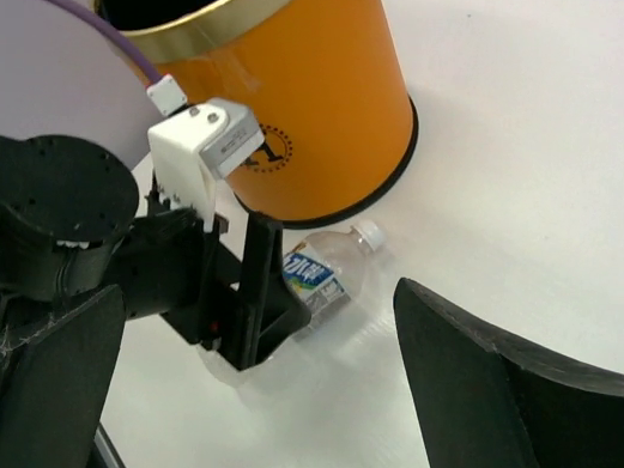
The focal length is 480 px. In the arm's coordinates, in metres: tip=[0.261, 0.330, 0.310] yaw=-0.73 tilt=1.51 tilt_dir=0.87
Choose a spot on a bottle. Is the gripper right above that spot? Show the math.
Bottle: pixel (325, 269)
Going straight down, the gripper lands at: (422, 456)
Gap right in the image ≈ -0.044 m
Gap up in the image ≈ 0.139 m
Image right, in the arm's axes = (cos(yaw), sin(yaw)) = (cos(-0.73), sin(-0.73)) = (0.745, -0.667)
Image up, in the arm's axes = (-sin(yaw), cos(yaw)) = (0.667, 0.745)
Move = gap right × image right + gap up × image up = -0.044 × (0.745, -0.667) + 0.139 × (0.667, 0.745) = (0.060, 0.133) m
New position = tip + move = (0.261, 0.330) + (0.060, 0.133) = (0.321, 0.463) m
Distance to move = √(0.060² + 0.133²) = 0.146 m
Lined up (within 0.02 m)? 0.146 ≥ 0.02, so no
